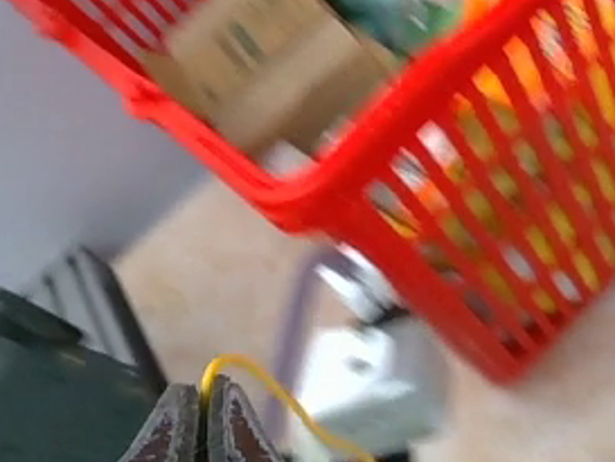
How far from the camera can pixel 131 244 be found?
0.854 meters

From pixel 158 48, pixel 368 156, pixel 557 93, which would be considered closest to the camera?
pixel 368 156

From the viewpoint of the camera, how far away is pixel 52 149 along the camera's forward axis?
771 mm

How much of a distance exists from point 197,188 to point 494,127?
1.689 feet

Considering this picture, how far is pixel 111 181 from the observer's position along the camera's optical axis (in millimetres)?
813

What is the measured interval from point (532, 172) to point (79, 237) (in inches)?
20.42

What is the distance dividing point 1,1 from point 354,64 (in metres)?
0.324

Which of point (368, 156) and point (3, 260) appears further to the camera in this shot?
point (3, 260)

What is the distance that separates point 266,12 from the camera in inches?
22.88

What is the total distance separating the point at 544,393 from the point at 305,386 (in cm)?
24.3

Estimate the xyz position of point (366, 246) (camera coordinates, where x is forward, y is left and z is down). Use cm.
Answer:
(36.9, -2.3, 0.7)

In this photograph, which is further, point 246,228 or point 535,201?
point 246,228

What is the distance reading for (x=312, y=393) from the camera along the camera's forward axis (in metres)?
0.298

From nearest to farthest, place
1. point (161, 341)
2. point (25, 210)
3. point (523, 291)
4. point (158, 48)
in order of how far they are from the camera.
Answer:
point (523, 291), point (158, 48), point (161, 341), point (25, 210)

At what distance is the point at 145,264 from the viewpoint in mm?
767

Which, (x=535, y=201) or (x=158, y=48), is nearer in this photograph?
(x=535, y=201)

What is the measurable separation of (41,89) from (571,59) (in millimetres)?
492

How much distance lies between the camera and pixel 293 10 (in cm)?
56.8

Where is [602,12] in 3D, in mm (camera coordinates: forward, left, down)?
(404, -128, -95)

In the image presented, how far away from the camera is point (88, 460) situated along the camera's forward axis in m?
0.281

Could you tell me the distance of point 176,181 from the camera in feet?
2.769

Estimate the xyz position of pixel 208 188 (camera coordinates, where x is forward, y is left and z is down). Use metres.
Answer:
(0.786, 0.089, -0.038)
